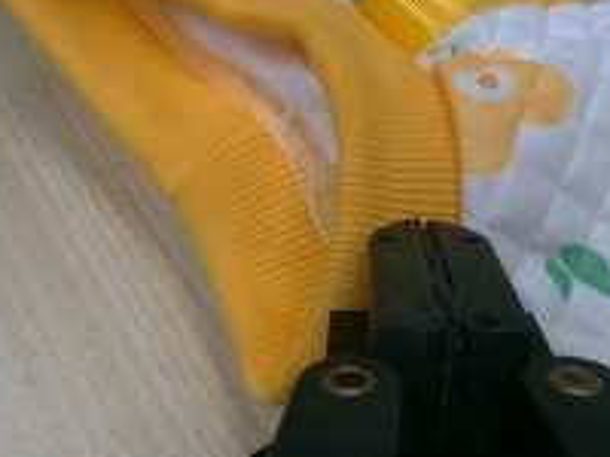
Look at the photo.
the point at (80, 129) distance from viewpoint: 15 cm.
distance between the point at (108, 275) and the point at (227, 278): 4 cm.
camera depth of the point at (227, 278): 10 cm.
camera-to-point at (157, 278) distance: 13 cm.
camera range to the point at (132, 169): 15 cm.
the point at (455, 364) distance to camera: 7 cm.
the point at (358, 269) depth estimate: 9 cm.
